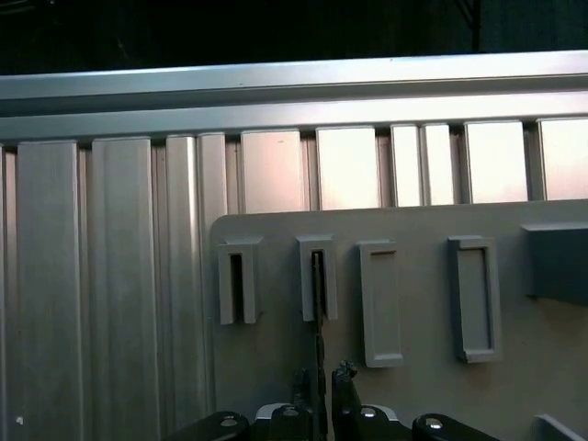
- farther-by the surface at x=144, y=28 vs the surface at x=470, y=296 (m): 0.827
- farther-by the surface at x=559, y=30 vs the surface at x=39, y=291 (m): 0.848
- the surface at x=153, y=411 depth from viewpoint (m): 0.185
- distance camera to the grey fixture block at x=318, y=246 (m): 0.163
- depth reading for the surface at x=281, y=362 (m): 0.182
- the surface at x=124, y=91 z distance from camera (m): 0.191
